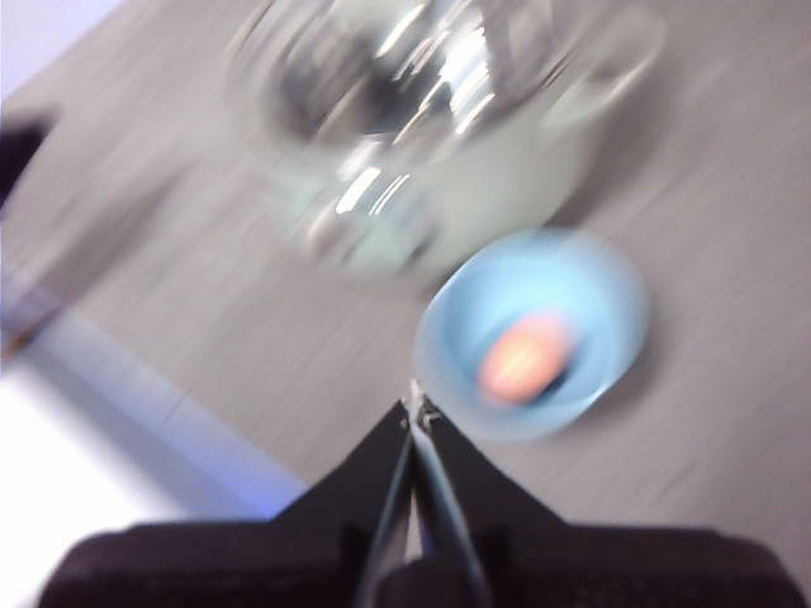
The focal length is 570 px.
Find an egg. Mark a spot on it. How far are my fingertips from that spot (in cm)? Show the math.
Where the fingertips would meet: pixel (415, 412), depth ≈ 13.4 cm
Egg: pixel (526, 356), depth ≈ 34.9 cm
Forward = object depth − fingertip depth = 34.9 − 13.4 = 21.5 cm
Right of the fingertips ≈ 6.8 cm
Down from the fingertips ≈ 0.7 cm
Total distance = √(forward² + right² + down²) = √(21.5² + 6.8² + 0.7²) = 22.6 cm
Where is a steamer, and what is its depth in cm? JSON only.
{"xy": [418, 165], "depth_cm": 32.5}
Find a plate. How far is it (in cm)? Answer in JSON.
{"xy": [456, 323], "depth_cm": 37.8}
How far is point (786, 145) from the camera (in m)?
0.434
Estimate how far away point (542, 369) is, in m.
0.347
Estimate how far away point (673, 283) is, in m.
0.396
